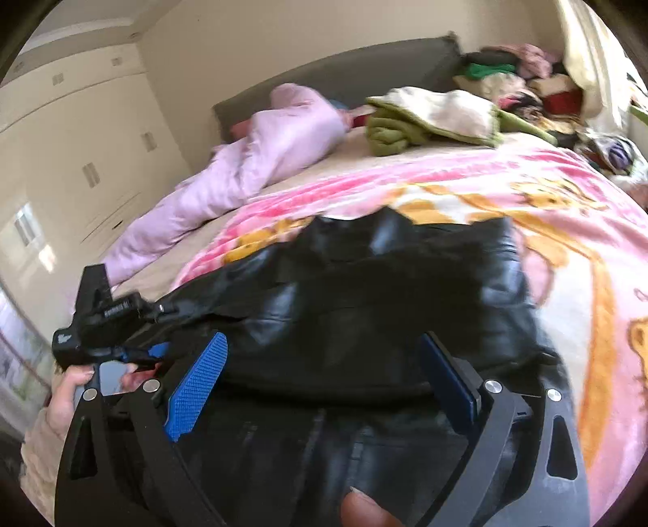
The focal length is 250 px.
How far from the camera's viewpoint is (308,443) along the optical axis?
163mm

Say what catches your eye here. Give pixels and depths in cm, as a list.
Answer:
- grey headboard (344, 77): 146.0 cm
- pink quilt (251, 162): 78.8 cm

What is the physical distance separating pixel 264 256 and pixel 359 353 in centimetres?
24.0

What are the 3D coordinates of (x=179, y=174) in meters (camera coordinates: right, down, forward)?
(-1.603, -1.020, 2.320)

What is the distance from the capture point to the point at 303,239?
38.2 cm

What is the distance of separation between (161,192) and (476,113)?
8.698ft

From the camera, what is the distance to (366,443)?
0.153 m

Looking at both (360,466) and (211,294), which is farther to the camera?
(211,294)

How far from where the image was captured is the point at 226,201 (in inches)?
30.90

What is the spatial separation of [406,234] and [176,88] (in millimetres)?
2885

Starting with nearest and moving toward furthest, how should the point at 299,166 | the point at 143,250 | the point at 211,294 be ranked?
the point at 211,294, the point at 143,250, the point at 299,166

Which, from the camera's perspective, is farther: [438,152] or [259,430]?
[438,152]

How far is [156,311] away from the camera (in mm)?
207

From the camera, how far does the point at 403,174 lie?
536 millimetres

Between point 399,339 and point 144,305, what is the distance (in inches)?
9.46

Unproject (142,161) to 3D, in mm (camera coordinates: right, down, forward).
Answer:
(-1790, -1043, 1830)

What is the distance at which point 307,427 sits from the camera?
17.6 centimetres

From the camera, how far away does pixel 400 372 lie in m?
0.182
